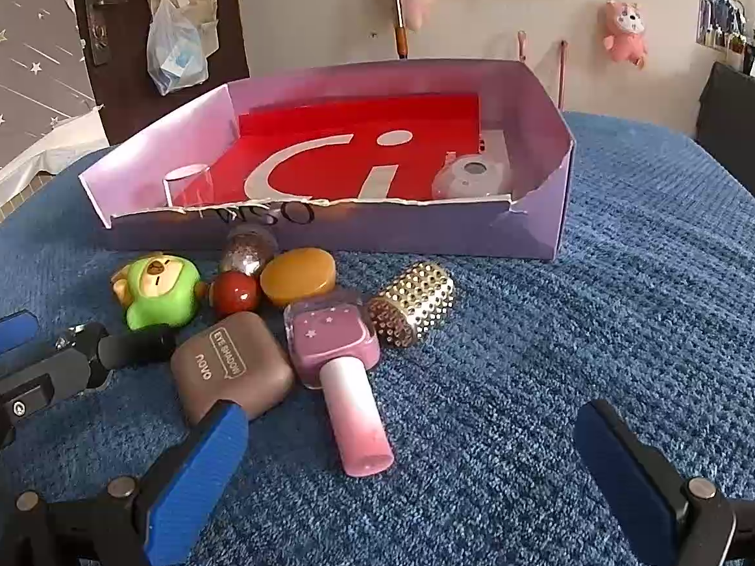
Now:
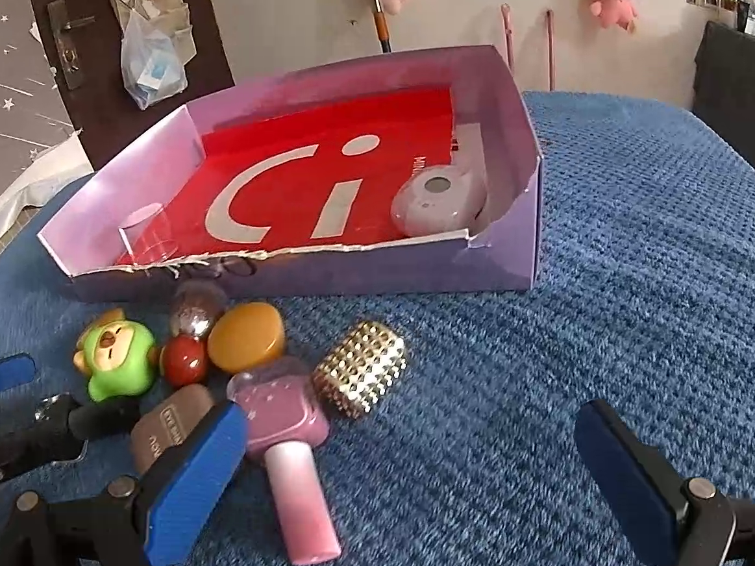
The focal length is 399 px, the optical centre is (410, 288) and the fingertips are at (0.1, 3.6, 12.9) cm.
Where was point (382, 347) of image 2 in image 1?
[436, 282]
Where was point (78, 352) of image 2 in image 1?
[120, 280]
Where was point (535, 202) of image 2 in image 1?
[565, 179]
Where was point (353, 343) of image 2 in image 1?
[411, 276]
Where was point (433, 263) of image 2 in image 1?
[474, 226]
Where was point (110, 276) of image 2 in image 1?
[157, 218]
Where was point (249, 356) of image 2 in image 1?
[305, 289]
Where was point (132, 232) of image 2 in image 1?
[174, 185]
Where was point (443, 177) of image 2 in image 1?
[479, 163]
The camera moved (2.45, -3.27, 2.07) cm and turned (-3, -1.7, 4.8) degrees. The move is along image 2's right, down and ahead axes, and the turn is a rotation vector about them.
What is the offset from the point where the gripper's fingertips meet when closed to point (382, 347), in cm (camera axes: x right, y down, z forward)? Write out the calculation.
Match in image 1: (436, 282)
Lens distortion: small
Corrected for the turn = (436, 282) rotated by (3, 1.7, -4.8) degrees = (447, 258)
Disparity in y = 258 - 347 = -89 px
Pixels from centre = 258 - 288 = -30 px
Depth = (focal length * move down - pixels from centre * move ahead) / disparity = (399 * (-3.27) - (-30) * 2.07) / (-89) = (-1304.73 - (-62.1)) / (-89) = -1242.63 / (-89) = 14.0 cm
Right of the camera = (x - centre x) * depth / focal length = (382 - 410) * 14.0 / 399 = -1.0 cm
Down from the camera = (y - centre y) * depth / focal length = (347 - 288) * 14.0 / 399 = 2.1 cm
From the fingertips = (right, down, depth) - fingertips = (-1.0, 2.1, 14.0) - (0.1, 3.6, 12.9) = (-1.1, -1.5, 1.1) cm
Would the fingertips close on that exact spot? maybe
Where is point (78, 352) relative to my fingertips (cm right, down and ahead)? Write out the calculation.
Match in image 1: (120, 280)
Lens distortion: too large to triangulate
Depth: about 15.0 cm
Right of the camera: about -17.0 cm
Down from the camera: about 3.2 cm
From the fingertips = (right, down, depth) - fingertips = (-17.0, 3.2, 15.0) - (0.1, 3.6, 12.9) = (-17.1, -0.4, 2.1) cm
Would the fingertips close on that exact spot? no
